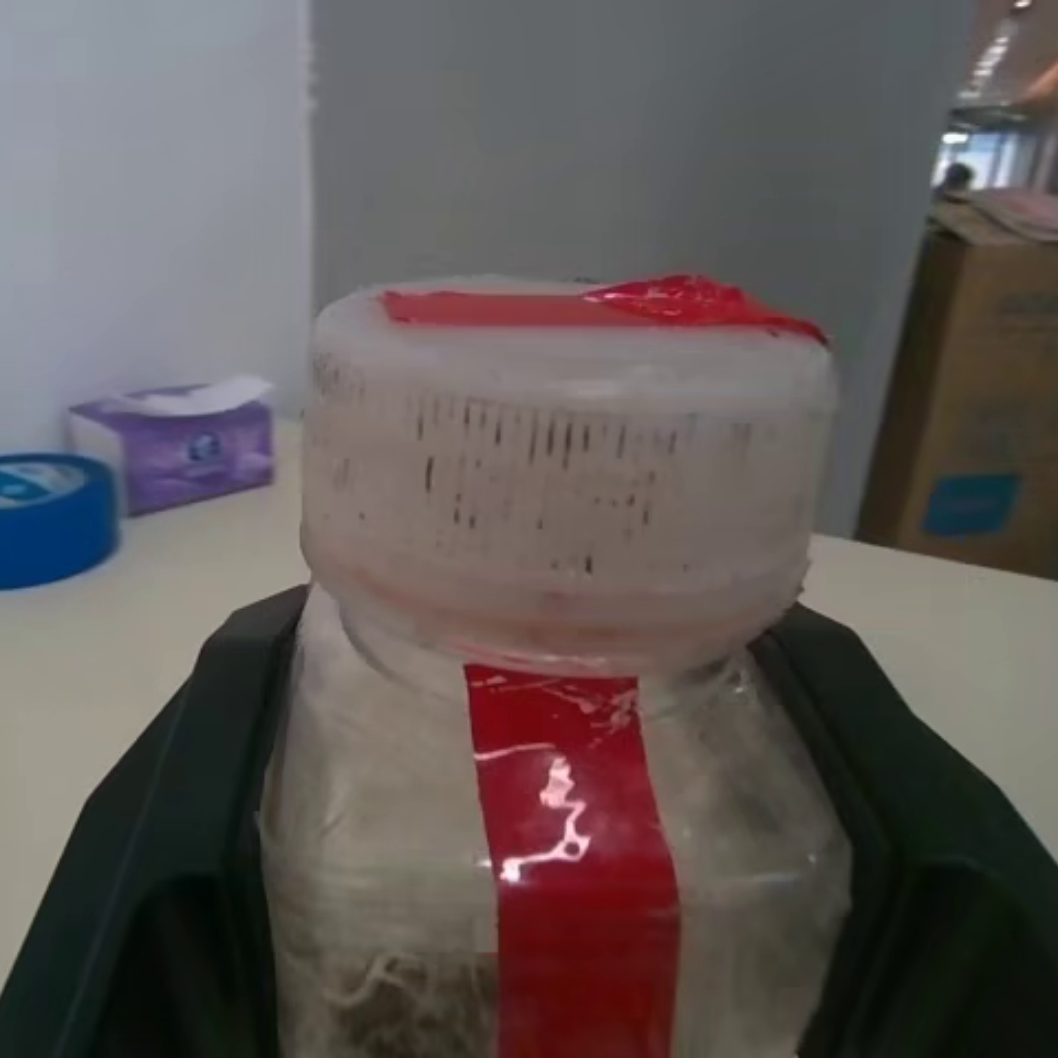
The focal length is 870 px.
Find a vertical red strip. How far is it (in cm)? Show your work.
Location: (580, 858)
Opposite edges: (491, 868), (669, 852)
Size in the image = sqrt((669 - 491)^2 + (868 - 852)^2) = 179 px
Physical size: about 1.2 cm
Depth = focal length * physical size / size in the image = 870 * 1.2 / 179 = 5.8 cm
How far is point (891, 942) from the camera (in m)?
0.061
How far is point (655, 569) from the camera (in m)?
0.060
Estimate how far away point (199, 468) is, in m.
0.651
